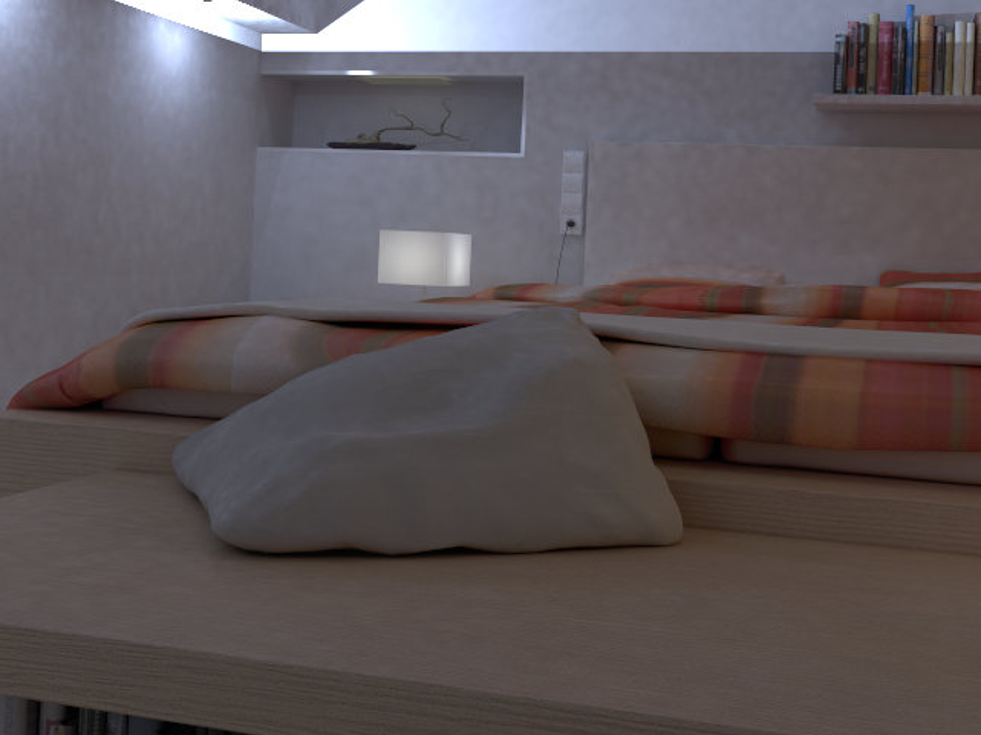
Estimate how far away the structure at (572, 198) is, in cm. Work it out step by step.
Edges: (573, 150), (571, 235)
Real span ≈ 29.2 cm
Apparent span = sqrt((573 - 571)^2 + (235 - 150)^2) = 85 px
Focal length ≈ 1360 px
Depth = focal length * real span / apparent span = 1360 * 29.2 / 85 = 467.2 cm
